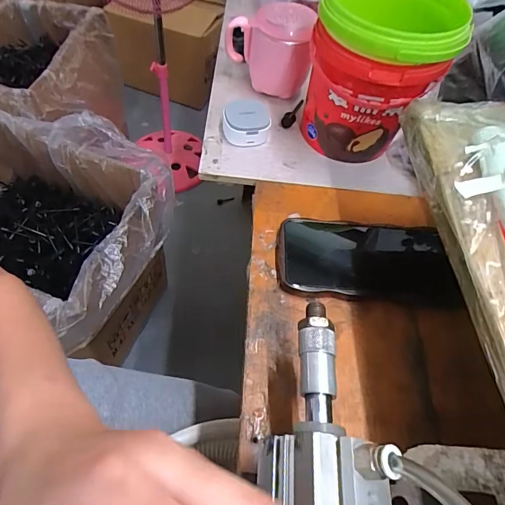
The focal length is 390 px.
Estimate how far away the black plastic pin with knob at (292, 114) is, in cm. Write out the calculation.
Edge pixels: (302, 99), (283, 128)
True span ≈ 4.3 cm
Apparent span = √((302 - 283)² + (128 - 99)²) = 35 px
Distance from the camera = focal length · true span / apparent span = 390 · 4.3 / 35 = 47.9 cm
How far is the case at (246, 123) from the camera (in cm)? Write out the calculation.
Edge pixels: (221, 123), (271, 123)
True span ≈ 5.9 cm
Apparent span = 271 - 221 = 50 px
Distance from the camera = focal length · true span / apparent span = 390 · 5.9 / 50 = 46.0 cm
